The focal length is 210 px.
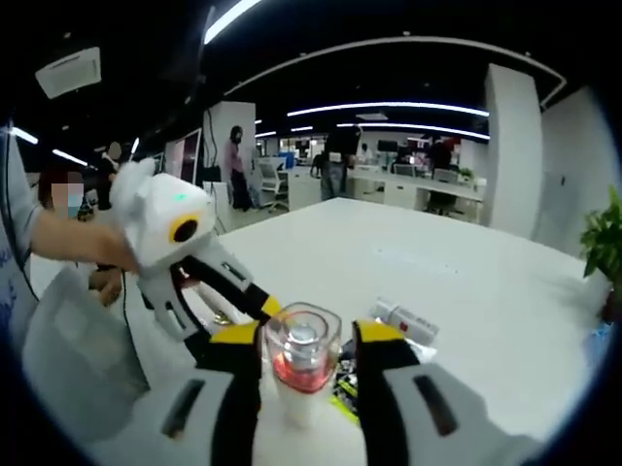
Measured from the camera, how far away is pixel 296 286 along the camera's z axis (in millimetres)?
403

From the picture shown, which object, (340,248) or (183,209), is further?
(340,248)

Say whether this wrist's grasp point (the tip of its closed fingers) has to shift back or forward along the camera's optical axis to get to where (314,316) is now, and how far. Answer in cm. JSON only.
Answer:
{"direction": "back", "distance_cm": 2.5}

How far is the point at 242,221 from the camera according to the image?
2.945m

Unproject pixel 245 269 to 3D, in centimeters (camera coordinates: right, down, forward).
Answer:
(-6.3, 3.7, 19.3)

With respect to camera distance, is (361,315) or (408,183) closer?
(361,315)

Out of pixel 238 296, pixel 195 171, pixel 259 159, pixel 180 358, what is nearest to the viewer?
pixel 238 296

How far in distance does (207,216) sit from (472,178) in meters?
5.174

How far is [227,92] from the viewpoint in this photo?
11.032 ft

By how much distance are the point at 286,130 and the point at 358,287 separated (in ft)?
18.787

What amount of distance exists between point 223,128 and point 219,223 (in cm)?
305.1

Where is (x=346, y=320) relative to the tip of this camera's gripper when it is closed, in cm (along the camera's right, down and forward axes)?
(5.0, 9.1, 18.2)

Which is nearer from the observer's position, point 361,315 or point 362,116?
point 361,315

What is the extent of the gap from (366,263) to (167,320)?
446mm

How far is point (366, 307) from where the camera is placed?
33.9 centimetres

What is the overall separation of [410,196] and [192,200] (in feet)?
7.606

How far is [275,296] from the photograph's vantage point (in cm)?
37.5

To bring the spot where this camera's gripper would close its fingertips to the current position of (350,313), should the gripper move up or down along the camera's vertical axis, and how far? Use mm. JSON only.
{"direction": "down", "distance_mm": 85}

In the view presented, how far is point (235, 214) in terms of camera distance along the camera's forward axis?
337.3cm

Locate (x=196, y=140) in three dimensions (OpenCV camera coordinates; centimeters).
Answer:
(-36.2, -29.5, 53.8)

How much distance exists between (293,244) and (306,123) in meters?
5.490

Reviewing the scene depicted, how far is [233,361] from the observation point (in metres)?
0.066

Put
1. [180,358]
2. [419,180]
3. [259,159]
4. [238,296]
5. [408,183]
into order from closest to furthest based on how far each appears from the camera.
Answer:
[238,296], [180,358], [408,183], [419,180], [259,159]

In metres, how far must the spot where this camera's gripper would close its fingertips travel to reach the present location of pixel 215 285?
0.110

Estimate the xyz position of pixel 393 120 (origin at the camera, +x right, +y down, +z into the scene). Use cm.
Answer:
(228.5, -303.3, 464.1)

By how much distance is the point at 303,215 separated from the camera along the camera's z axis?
0.889m

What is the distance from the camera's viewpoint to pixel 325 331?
0.095 meters
